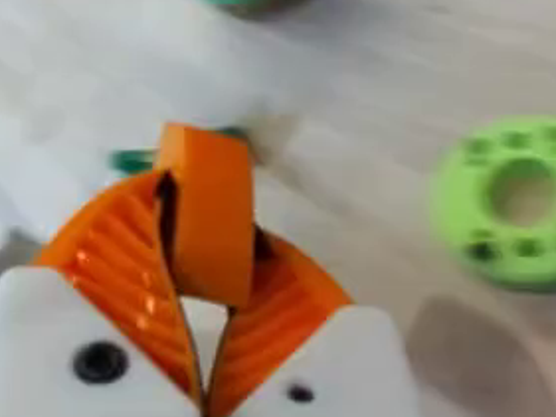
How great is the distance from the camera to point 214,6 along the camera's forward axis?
566 mm

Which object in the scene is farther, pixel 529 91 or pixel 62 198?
pixel 62 198

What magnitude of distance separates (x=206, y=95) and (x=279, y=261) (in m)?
0.370

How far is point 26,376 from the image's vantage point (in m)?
0.135

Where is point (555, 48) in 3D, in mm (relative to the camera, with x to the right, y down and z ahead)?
(149, -88, 410)

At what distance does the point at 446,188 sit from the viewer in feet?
1.263

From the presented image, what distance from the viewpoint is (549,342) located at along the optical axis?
1.150 feet

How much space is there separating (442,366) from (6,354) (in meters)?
0.271

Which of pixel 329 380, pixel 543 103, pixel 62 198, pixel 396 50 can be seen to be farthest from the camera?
pixel 62 198

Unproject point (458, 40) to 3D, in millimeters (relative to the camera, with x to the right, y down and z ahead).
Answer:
(106, -101, 442)

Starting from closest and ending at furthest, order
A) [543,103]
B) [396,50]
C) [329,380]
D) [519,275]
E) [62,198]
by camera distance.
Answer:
1. [329,380]
2. [519,275]
3. [543,103]
4. [396,50]
5. [62,198]

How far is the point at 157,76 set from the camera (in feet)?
1.863

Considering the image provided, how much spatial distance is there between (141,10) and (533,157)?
37.2 centimetres

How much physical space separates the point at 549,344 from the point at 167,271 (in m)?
0.239

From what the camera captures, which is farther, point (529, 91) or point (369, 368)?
point (529, 91)

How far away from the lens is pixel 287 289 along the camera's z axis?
0.170 metres

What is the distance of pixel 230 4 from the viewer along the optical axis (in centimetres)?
51.7

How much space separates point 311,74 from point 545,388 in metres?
0.244

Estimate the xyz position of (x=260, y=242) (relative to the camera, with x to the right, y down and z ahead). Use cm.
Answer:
(-0.5, 0.8, 17.9)

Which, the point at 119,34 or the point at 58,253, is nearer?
the point at 58,253

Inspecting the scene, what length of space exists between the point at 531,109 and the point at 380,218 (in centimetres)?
9.8

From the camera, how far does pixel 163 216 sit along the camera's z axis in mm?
177

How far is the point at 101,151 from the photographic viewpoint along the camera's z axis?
22.26 inches
